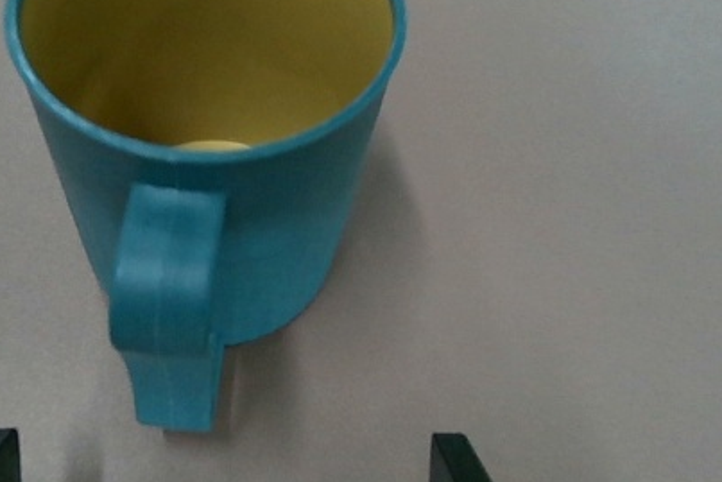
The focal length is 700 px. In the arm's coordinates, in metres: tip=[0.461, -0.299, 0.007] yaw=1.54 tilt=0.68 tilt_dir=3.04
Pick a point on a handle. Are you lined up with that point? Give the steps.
Handle: pixel (162, 321)
Where the gripper would land if it went straight down: (229, 459)
Error right in the image ≈ -0.011 m
Error up in the image ≈ 0.006 m
Image right, in the arm's axes = (cos(yaw), sin(yaw)) = (cos(1.54), sin(1.54)) = (0.031, 1.000)
Image up, in the arm's axes = (-sin(yaw), cos(yaw)) = (-1.000, 0.031)
Move = error right * image right + error up * image up = -0.011 * (0.031, 1.000) + 0.006 * (-1.000, 0.031) = (-0.006, -0.011) m
Target = tip + move = (0.461, -0.299) + (-0.006, -0.011) = (0.455, -0.310) m
Distance to move = sqrt((-0.006)^2 + (-0.011)^2) = 0.013 m
Lined up (within 0.02 m)? 0.013 < 0.02, so yes
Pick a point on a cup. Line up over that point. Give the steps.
Cup: pixel (205, 34)
Where the gripper would land if it went straight down: (229, 459)
Error right in the image ≈ -0.008 m
Error up in the image ≈ 0.104 m
Image right, in the arm's axes = (cos(yaw), sin(yaw)) = (cos(1.54), sin(1.54)) = (0.031, 1.000)
Image up, in the arm's axes = (-sin(yaw), cos(yaw)) = (-1.000, 0.031)
Move = error right * image right + error up * image up = -0.008 * (0.031, 1.000) + 0.104 * (-1.000, 0.031) = (-0.104, -0.005) m
Target = tip + move = (0.461, -0.299) + (-0.104, -0.005) = (0.357, -0.304) m
Distance to move = sqrt((-0.104)^2 + (-0.005)^2) = 0.104 m
Lined up before moving (within 0.02 m)? 0.104 >= 0.02, so no
